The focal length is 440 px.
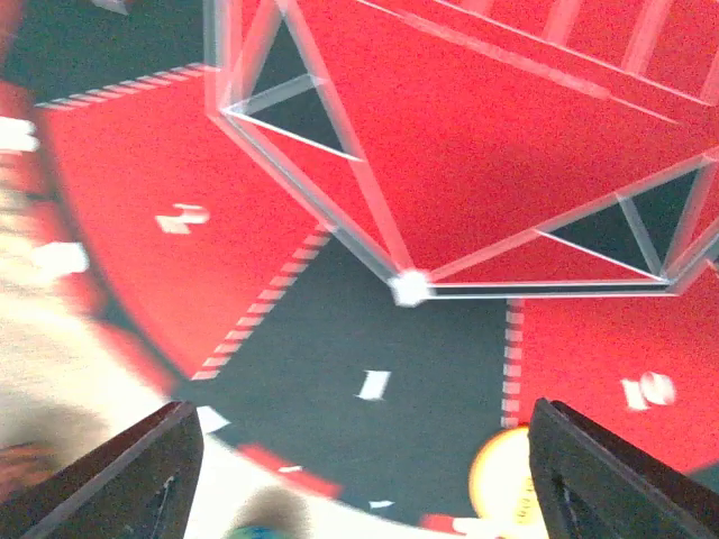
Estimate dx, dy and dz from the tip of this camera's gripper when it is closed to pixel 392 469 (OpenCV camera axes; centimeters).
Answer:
(1.4, 5.2, 9.3)

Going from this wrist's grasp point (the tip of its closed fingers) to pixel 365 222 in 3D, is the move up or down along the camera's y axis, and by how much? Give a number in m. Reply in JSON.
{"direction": "up", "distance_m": 0.055}

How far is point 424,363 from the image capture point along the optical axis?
0.621ft

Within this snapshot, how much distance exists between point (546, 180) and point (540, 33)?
65mm

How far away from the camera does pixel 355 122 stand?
0.19 metres

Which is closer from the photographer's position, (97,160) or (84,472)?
(84,472)

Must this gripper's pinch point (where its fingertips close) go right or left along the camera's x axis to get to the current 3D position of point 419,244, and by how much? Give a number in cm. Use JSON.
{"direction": "right", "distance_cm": 2.5}

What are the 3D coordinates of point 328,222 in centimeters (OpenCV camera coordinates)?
(-1.2, -2.0, 19.0)

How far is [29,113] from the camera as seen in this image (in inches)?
7.53

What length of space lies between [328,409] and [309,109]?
0.13m

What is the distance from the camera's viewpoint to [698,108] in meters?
0.19

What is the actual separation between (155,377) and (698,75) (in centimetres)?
27.1

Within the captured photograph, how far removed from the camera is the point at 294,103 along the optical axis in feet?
0.63

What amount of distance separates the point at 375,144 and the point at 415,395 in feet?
0.36

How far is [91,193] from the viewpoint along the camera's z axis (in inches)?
7.51

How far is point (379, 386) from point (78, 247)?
0.475 ft

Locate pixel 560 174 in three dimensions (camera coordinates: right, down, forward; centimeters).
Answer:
(8.8, -4.1, 19.0)

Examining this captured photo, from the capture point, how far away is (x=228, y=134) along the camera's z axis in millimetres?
191

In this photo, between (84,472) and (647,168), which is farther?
(647,168)

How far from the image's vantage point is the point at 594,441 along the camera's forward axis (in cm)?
7.1

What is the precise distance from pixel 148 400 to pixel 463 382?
13.8 centimetres

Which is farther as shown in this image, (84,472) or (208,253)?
(208,253)

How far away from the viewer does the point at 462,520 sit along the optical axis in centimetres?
18.8

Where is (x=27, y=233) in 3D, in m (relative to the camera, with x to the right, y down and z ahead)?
(-0.145, -0.016, 0.191)

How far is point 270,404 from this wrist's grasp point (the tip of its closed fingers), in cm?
10.5
